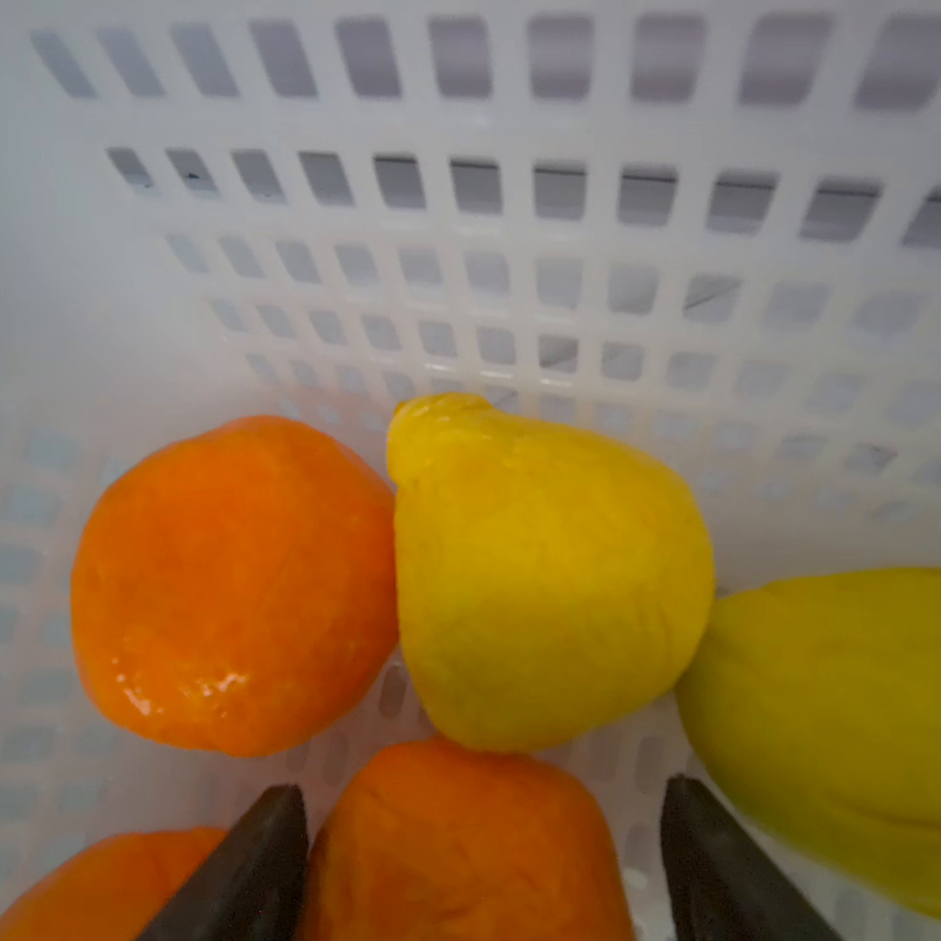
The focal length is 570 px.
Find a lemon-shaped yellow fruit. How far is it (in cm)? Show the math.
Pixel: (546, 575)
Endpoints: (397, 579), (711, 557)
Apparent size = sqrt((711 - 397)**2 + (579 - 557)**2) = 315 px
Real size ~ 4.8 cm
Depth = focal length * real size / apparent size = 570 * 4.8 / 315 = 8.7 cm
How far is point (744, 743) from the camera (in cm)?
8.3
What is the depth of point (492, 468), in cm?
8.7
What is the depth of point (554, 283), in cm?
8.3
